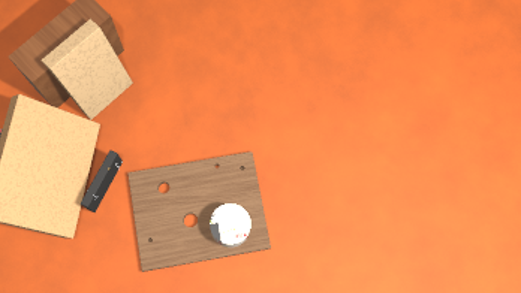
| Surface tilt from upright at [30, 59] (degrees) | 90 |
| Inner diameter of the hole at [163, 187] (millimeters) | 14 |
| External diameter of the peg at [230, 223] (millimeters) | 45 |
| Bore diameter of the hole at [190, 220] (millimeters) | 17 |
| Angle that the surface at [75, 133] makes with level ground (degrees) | 40 |
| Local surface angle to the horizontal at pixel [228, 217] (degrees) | 0 |
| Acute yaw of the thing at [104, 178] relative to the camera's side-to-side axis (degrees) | 65 |
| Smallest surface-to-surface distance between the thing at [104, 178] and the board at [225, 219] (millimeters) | 13 |
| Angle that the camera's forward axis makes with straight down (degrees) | 16 |
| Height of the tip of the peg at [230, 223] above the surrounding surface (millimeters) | 30 |
